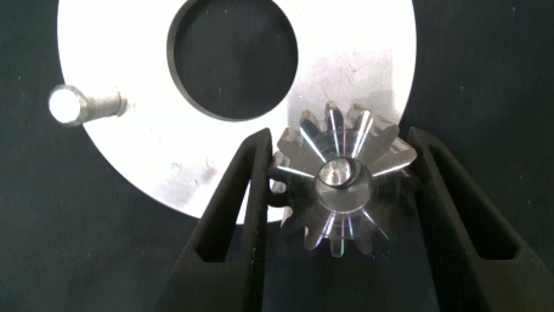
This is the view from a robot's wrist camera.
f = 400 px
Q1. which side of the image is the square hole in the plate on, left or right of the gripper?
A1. the hole is round, and it's up and left of the gripper

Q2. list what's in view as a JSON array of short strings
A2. ["toothed metal gear", "pale round plate with a hole", "metal pin", "two black gripper fingers", "dark surface"]

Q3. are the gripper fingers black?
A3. Yes, both fingers are black.

Q4. Tell me whether the planetary gear @ (339,183) is closer to the camera than the disc @ (126,13).
A4. yes

